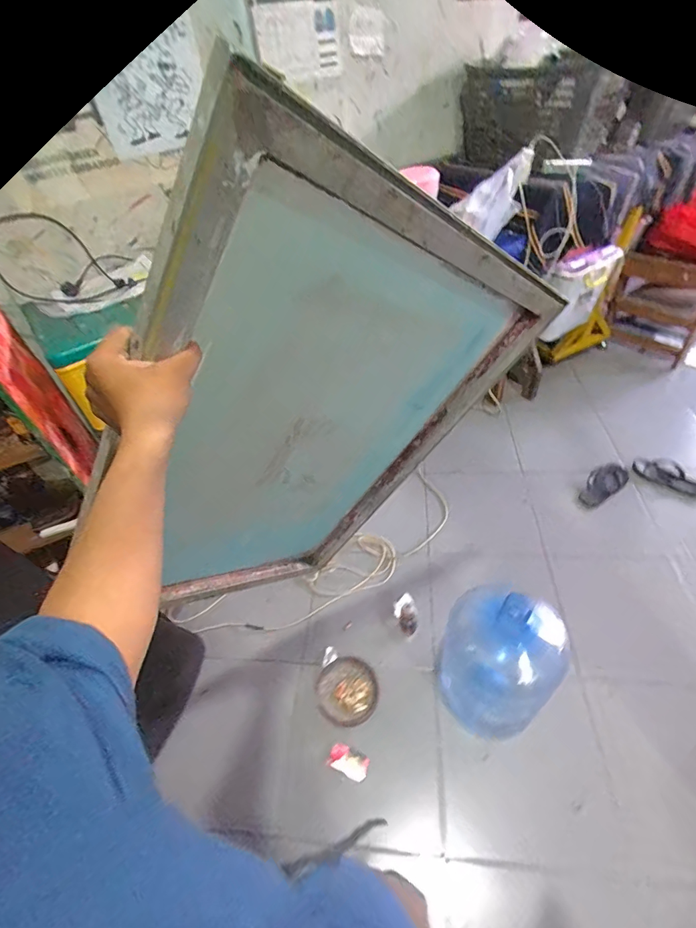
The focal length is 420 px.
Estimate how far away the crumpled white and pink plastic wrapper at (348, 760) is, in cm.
108.5
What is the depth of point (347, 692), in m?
1.176
